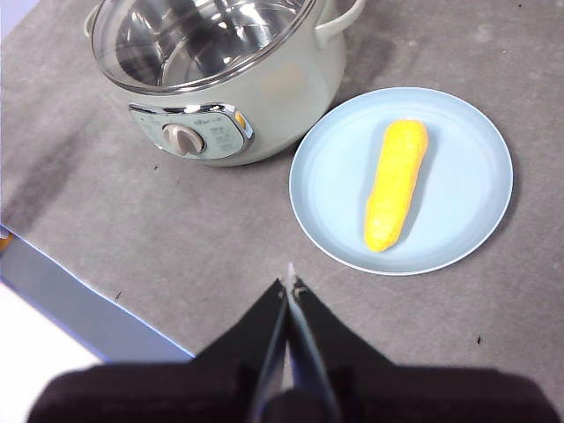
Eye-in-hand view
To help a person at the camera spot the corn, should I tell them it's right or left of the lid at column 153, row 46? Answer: Right.
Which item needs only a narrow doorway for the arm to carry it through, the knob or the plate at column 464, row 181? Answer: The knob.
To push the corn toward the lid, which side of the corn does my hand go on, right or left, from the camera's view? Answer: Right.
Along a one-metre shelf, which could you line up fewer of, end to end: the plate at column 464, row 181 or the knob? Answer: The plate.
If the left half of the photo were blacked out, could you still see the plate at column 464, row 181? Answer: Yes.
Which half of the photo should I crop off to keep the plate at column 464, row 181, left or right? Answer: Left.
